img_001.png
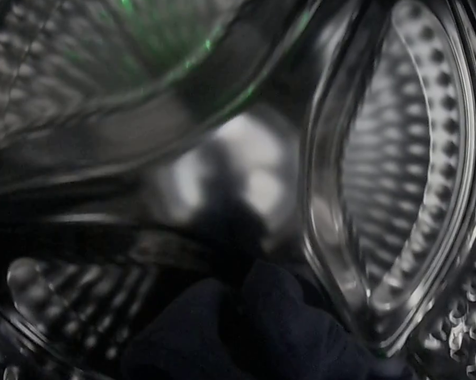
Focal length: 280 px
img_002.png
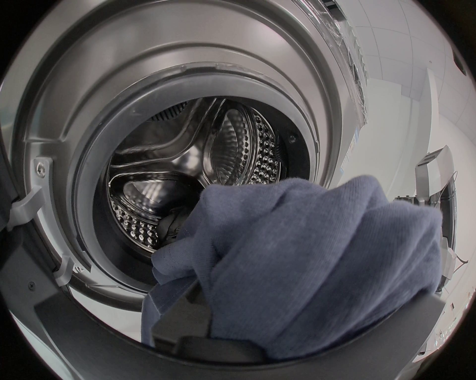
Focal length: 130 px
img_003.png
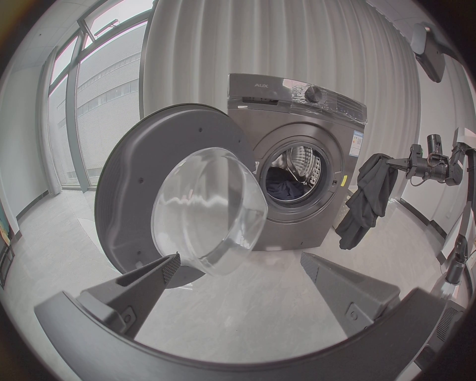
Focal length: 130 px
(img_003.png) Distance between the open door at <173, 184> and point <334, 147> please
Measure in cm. 57.7 cm.
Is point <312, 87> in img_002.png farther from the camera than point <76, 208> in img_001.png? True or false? False.
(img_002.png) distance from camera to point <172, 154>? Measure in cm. 33.0 cm.
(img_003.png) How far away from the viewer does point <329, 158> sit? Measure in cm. 46.1 cm.
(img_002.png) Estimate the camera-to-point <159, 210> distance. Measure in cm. 39.0 cm.
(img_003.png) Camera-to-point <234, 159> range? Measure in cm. 28.5 cm.
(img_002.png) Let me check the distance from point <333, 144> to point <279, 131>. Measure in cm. 11.1 cm.
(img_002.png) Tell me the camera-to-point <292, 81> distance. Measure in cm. 9.8 cm.
